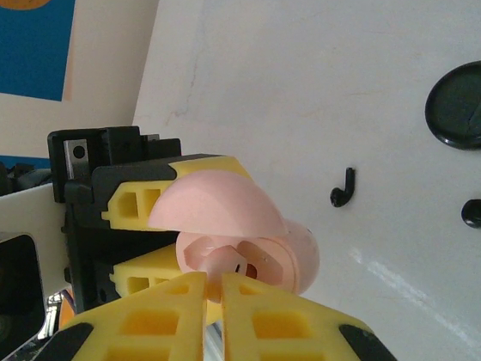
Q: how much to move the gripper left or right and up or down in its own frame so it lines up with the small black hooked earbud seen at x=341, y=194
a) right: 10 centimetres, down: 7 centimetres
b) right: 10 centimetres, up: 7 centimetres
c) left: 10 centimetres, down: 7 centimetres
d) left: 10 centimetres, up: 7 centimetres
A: a
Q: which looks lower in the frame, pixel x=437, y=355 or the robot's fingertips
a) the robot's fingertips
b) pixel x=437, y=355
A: b
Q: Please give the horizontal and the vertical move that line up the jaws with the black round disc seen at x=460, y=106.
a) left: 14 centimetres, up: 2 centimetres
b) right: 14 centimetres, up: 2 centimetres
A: b
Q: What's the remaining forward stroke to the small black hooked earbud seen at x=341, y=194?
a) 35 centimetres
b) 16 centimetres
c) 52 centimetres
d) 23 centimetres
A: b
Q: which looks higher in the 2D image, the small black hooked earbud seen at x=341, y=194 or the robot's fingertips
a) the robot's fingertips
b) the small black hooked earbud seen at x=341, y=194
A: b
